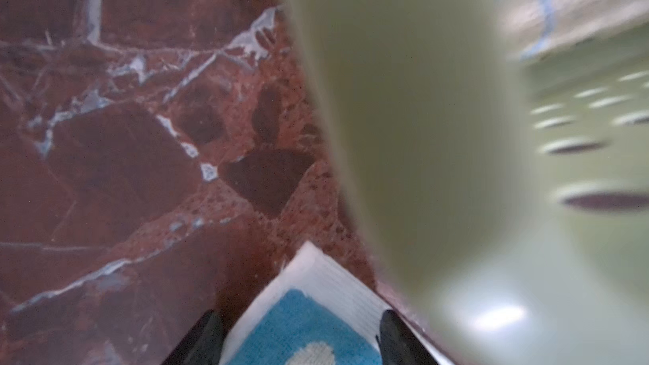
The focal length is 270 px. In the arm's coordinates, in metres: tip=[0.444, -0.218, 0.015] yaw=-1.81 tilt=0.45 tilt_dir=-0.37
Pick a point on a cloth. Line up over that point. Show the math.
Cloth: at (301, 361)
Going straight down, the gripper lands at: (297, 320)
Error right in the picture: about 0.002 m
Error up in the picture: about -0.015 m
Picture right, in the arm's axes = (cos(yaw), sin(yaw)) = (cos(-1.81), sin(-1.81)) = (-0.237, -0.972)
Picture up, in the arm's axes = (-sin(yaw), cos(yaw)) = (0.972, -0.237)
Move = error right * picture right + error up * picture up = 0.002 * (-0.237, -0.972) + (-0.015) * (0.972, -0.237) = (-0.015, 0.002) m
New position = tip + move = (0.444, -0.218) + (-0.015, 0.002) = (0.429, -0.216) m
Length of the move = sqrt((-0.015)^2 + 0.002^2) = 0.015 m
Lined up already (within 0.02 m)? 0.015 < 0.02, so yes
